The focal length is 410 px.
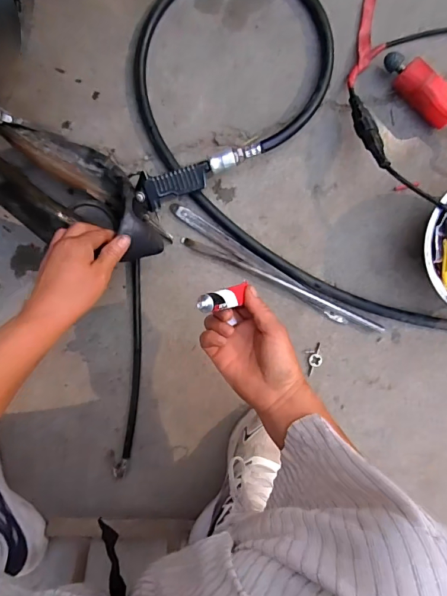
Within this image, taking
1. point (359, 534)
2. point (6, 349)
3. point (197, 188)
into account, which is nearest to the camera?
point (359, 534)

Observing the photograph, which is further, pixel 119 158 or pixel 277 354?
pixel 119 158

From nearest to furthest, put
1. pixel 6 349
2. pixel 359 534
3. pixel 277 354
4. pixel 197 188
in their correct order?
1. pixel 359 534
2. pixel 6 349
3. pixel 277 354
4. pixel 197 188

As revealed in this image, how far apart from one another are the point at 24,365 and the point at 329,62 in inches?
20.28

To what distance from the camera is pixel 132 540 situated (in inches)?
23.99

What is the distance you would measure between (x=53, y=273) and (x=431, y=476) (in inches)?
23.10

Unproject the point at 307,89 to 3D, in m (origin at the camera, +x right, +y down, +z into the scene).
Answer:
(0.115, -0.284, 0.562)

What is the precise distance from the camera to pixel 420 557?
7.56 inches

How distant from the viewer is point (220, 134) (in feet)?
1.871

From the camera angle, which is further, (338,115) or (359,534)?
(338,115)

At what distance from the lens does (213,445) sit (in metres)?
0.601

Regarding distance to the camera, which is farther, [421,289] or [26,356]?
[421,289]

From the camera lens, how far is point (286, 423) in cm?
40.9

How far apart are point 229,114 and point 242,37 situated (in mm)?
101

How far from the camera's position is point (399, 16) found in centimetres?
54.2

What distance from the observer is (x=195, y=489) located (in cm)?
59.8

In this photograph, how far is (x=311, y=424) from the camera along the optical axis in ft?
1.248

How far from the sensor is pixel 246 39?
55.8 centimetres

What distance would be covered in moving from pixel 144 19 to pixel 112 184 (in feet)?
0.784

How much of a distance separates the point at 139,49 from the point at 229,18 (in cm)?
12.8

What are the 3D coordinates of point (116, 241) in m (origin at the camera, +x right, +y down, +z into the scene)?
(-0.115, -0.061, 0.443)

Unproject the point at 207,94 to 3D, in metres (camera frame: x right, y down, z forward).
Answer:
(-0.022, -0.281, 0.569)

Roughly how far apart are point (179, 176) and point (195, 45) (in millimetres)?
186
